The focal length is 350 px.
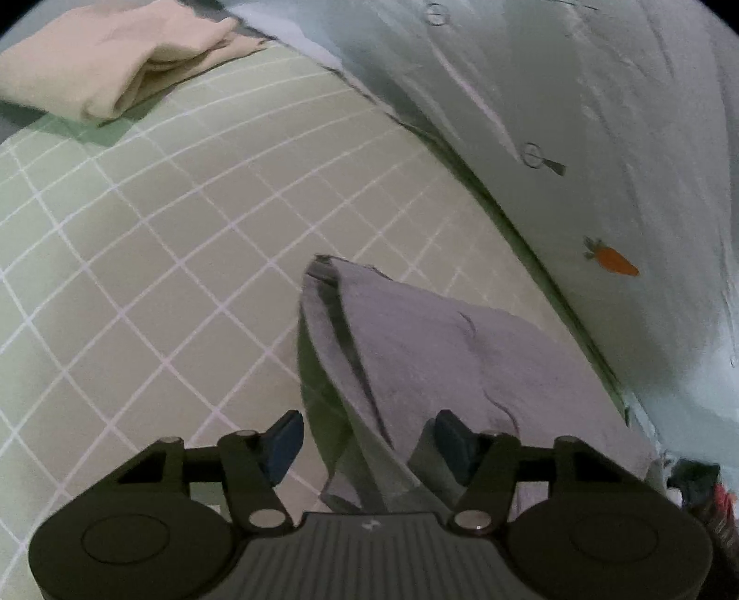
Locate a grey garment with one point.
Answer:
(431,342)

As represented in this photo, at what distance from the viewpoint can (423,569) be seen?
1.71 inches

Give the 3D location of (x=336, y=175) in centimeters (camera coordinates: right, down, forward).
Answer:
(-2.9, -11.0, 29.4)

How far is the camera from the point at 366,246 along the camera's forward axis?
0.904ft

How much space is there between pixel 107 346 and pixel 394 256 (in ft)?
0.725

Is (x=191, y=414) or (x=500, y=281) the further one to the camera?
(x=500, y=281)

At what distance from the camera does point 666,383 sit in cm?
39.0

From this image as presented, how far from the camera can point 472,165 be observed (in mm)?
384

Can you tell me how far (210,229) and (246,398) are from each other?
0.369 feet

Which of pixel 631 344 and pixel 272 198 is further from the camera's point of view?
pixel 631 344

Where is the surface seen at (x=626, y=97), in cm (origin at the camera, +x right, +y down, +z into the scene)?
(24.3, -20.9, 22.8)

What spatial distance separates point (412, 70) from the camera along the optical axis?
13.53 inches

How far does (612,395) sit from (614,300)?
16.7cm

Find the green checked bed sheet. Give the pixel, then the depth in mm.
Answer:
(152, 239), 186 mm

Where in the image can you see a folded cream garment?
[105, 63]

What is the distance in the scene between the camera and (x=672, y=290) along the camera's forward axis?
1.012 feet

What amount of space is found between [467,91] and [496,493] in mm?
391

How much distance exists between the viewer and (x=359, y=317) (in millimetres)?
178

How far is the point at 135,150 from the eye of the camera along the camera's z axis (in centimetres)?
20.0

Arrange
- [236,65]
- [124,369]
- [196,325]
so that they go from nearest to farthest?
[124,369] → [196,325] → [236,65]
